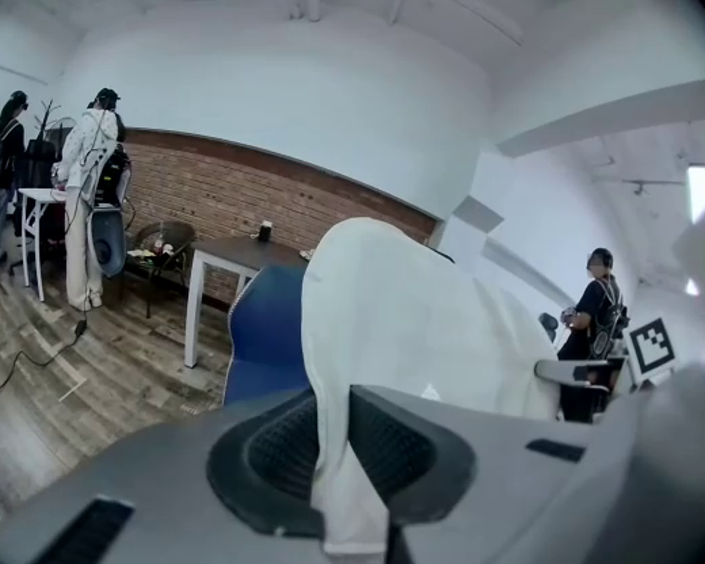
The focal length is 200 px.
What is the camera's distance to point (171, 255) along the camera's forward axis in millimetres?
1134

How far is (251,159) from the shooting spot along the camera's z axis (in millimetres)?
1377

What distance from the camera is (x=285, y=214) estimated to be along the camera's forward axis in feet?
5.014

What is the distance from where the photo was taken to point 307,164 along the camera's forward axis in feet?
4.506

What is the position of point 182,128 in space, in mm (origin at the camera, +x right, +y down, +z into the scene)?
(-1353, -1276, 1104)

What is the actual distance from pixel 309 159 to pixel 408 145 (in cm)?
75.0

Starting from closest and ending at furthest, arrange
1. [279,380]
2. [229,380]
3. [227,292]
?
[229,380], [279,380], [227,292]

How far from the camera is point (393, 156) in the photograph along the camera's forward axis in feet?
4.548

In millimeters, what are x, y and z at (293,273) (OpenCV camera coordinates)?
(-225, -34, 762)

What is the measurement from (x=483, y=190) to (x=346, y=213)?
105.0 centimetres

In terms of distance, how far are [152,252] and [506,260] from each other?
10.315 feet

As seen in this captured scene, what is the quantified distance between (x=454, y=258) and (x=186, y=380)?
2004 mm

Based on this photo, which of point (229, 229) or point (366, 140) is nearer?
point (366, 140)

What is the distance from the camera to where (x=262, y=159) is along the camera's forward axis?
4.560 feet

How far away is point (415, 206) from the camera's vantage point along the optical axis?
5.033 feet

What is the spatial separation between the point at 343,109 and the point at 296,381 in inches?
69.15

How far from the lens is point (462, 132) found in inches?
54.48

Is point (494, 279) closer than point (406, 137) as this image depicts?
No

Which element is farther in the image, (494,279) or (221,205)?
(494,279)

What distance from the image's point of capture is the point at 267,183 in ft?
4.750

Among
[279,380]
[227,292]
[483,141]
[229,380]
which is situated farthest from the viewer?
[227,292]

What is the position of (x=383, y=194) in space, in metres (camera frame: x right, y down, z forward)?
(0.252, -0.704, 1.577)

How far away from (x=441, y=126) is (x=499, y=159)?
0.518 metres
